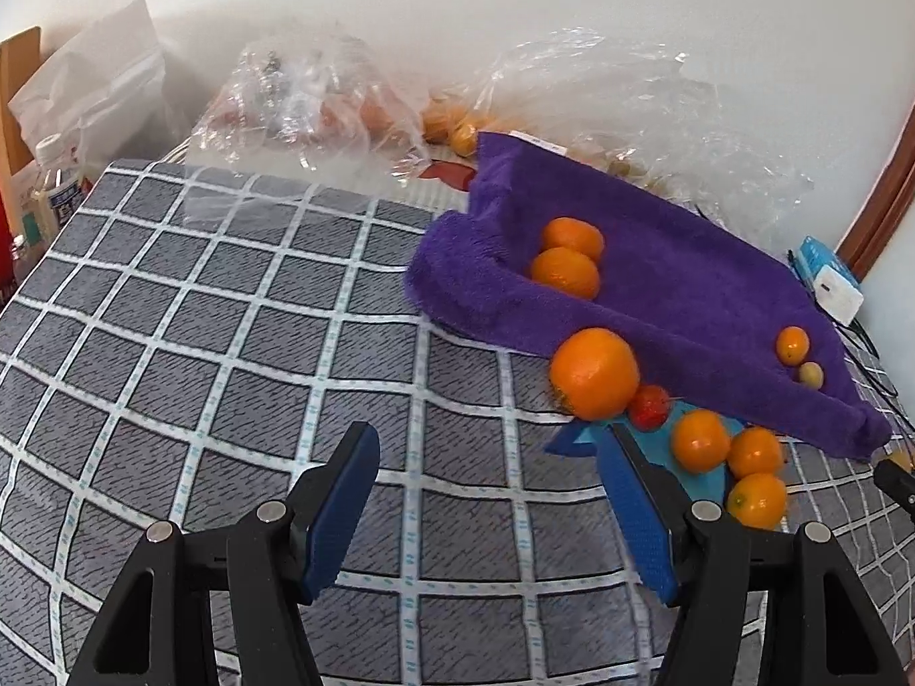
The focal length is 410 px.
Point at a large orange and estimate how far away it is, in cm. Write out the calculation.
Pixel: (594, 373)
Opposite edges: (555, 394), (633, 355)
Apparent size = √((633 − 555)² + (394 − 355)²) = 87 px
Real size ≈ 3.9 cm
Depth = focal length × real size / apparent size = 410 × 3.9 / 87 = 18.4 cm
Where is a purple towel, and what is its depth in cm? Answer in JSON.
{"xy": [697, 301], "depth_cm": 29.9}
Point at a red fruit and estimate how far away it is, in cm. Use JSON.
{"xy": [649, 407], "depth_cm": 18.8}
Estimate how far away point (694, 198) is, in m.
0.377
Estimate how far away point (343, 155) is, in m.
0.254
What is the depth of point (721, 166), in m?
0.399
